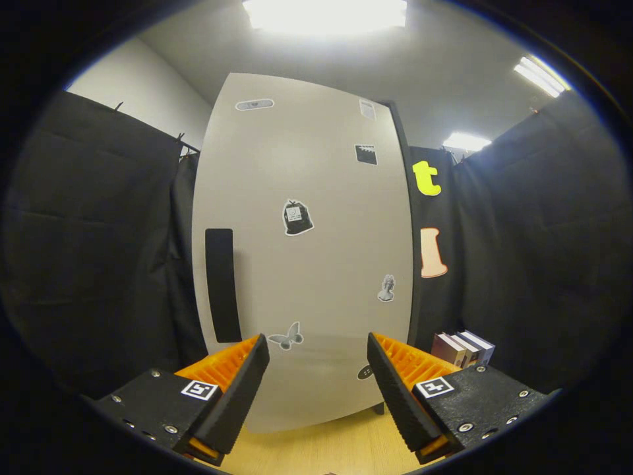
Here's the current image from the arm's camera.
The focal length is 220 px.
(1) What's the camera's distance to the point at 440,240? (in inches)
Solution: About 53.3 in from the camera.
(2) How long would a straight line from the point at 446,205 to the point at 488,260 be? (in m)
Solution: Just about 0.615 m.
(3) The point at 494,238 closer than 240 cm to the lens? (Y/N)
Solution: Y
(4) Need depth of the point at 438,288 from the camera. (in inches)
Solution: Maybe 47.9 in.
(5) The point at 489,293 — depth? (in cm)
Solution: The camera is 96.7 cm from the point at 489,293.
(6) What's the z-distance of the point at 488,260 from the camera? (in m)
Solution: It's 1.059 m away.
